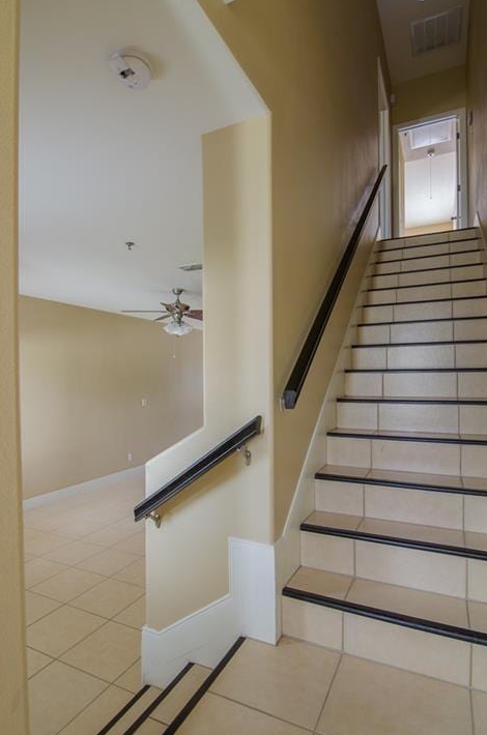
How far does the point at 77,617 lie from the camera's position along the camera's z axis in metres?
2.68

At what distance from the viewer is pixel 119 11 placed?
1.16m

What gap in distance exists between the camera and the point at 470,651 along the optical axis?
4.28 ft

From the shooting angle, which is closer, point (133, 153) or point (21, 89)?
point (21, 89)

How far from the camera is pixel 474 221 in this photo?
14.3 ft

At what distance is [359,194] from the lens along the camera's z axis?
3438mm

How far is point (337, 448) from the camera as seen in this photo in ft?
7.13

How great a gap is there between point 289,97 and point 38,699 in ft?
10.1

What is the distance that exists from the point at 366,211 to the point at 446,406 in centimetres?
173

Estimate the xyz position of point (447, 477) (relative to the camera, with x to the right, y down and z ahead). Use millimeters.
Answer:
(952, 518, 1907)

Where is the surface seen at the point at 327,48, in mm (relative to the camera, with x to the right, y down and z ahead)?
(502, -1898, 2470)

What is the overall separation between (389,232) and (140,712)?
543cm

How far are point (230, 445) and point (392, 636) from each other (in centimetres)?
87

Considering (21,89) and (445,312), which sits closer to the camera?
(21,89)

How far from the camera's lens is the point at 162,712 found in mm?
1401

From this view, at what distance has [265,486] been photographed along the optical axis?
5.09 ft

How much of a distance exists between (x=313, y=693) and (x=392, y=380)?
1.66 m

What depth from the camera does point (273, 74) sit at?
63.5 inches

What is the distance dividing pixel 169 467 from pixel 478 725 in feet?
4.33

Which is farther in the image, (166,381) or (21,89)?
(166,381)

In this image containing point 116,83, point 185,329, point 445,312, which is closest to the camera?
point 116,83

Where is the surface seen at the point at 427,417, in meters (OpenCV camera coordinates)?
(1.00, 0.27, 2.21)

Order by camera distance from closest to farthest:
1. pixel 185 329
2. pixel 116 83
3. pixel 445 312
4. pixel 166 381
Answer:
pixel 116 83, pixel 445 312, pixel 185 329, pixel 166 381
